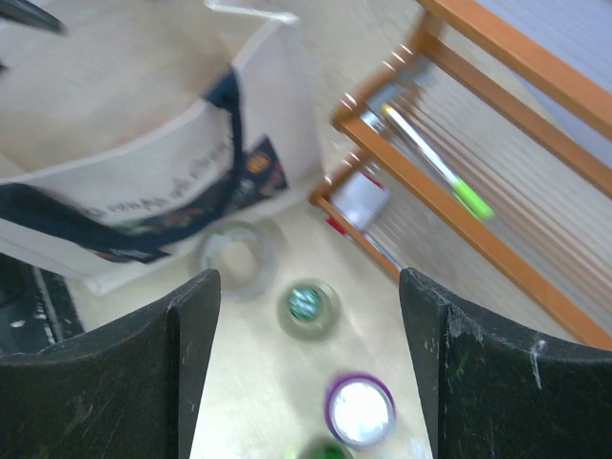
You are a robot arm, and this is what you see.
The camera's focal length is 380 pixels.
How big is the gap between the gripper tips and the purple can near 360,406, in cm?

23.5 cm

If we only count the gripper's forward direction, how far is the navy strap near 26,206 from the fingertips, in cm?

11.0 cm

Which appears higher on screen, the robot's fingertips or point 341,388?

the robot's fingertips

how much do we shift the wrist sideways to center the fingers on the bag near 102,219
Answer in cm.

18.2 cm to the left

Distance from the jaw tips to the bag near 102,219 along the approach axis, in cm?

13.4 cm

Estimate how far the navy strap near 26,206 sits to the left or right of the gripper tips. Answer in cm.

21.4 cm to the left

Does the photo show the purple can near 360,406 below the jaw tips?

yes

